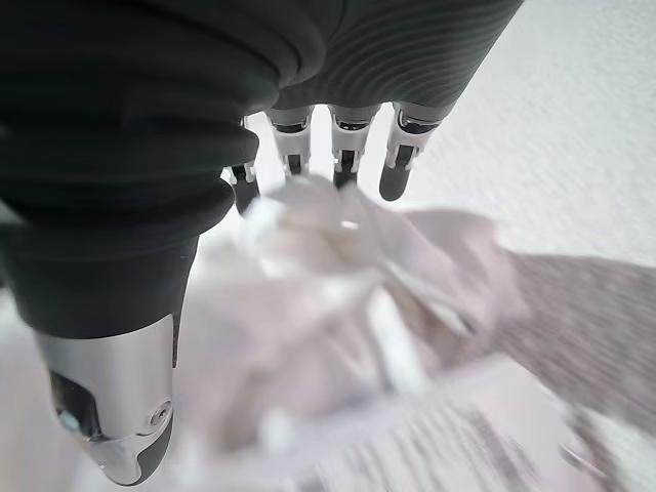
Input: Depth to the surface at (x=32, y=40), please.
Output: 37 millimeters.
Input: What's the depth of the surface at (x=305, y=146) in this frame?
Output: 147 millimeters.
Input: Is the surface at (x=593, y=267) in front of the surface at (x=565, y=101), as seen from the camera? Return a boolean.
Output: True
